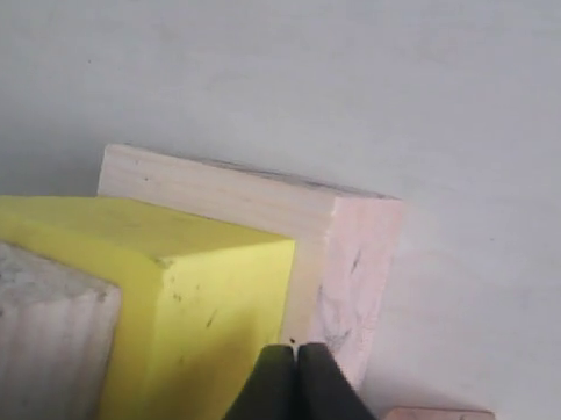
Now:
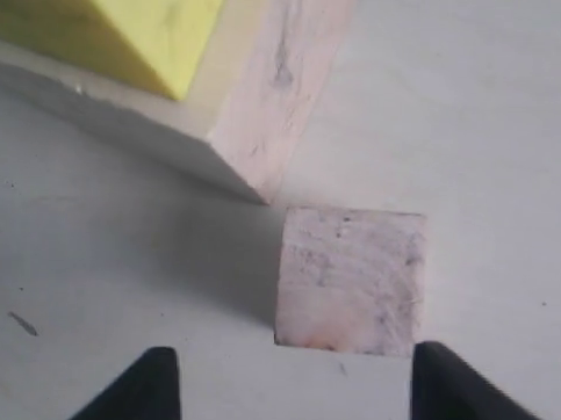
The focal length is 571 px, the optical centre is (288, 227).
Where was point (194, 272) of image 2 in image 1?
out of view
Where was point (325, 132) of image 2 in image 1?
[398, 320]
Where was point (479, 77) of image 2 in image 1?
[535, 257]
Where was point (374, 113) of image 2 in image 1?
[439, 299]
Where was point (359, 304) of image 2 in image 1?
out of view
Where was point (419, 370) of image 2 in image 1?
on the gripper
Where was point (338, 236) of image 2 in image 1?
out of view
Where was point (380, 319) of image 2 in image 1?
out of view
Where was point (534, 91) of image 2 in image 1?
out of view
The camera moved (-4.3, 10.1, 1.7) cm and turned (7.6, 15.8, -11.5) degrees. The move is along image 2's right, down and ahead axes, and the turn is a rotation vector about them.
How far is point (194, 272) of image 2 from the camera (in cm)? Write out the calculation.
In image 1: out of view, so can't triangulate
Depth by eye ≈ 20.3 cm
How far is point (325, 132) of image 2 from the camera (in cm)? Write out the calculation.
In image 1: (398, 320)
Lens distortion: small
With the camera's turn undone = (398, 320) rotated by (-7.6, -15.8, 11.5) degrees = (212, 403)
Shift in y = 403 - 132 = 271 px
Pixels from centre = 403 - 227 = 176 px
Depth = (focal length · move down - pixels from centre · move ahead) / shift = (571 · 10.1 - 176 · 1.7) / 271 = (5767.1 - 299.2) / 271 = 5467.9 / 271 = 20.2 cm
